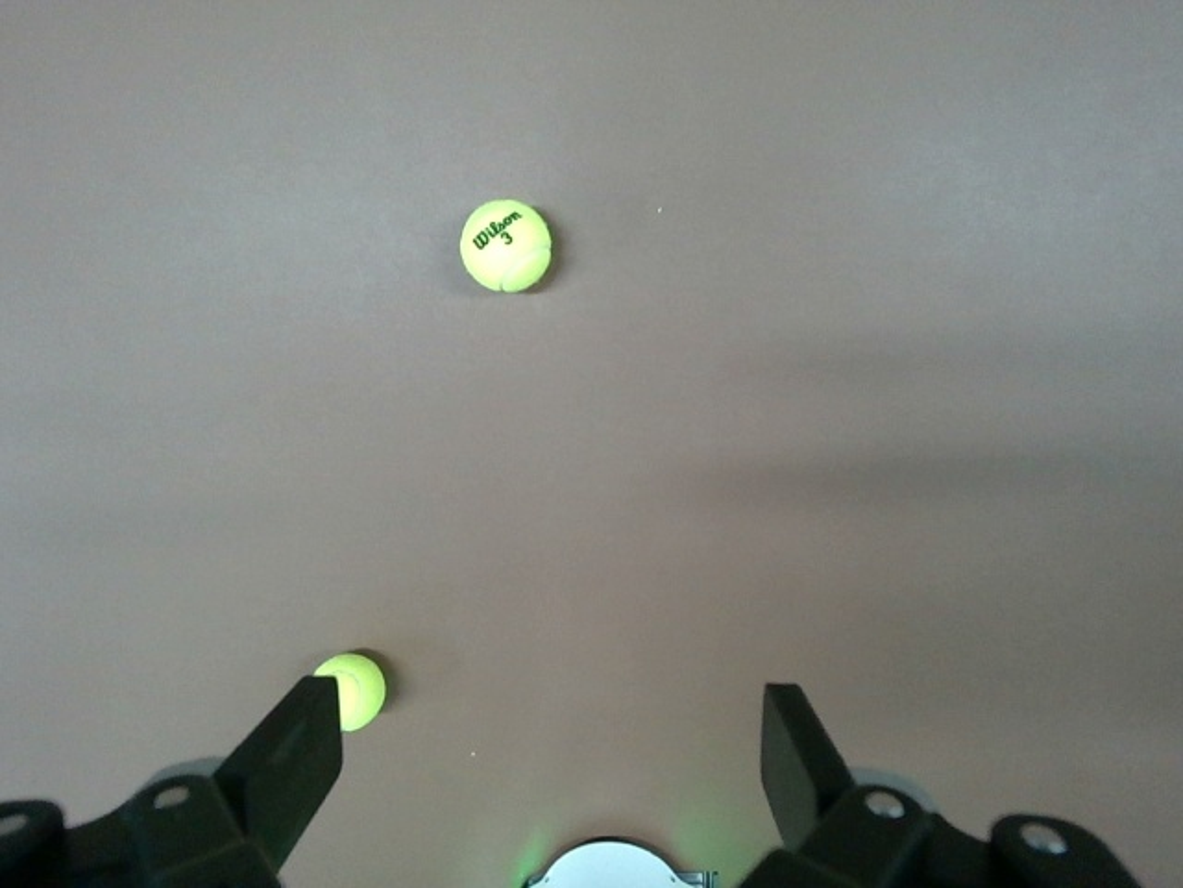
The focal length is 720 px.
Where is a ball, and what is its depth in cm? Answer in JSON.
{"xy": [507, 235], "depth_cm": 52.9}
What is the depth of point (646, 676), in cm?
67.1
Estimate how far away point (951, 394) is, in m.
0.597
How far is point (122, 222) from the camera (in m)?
0.593
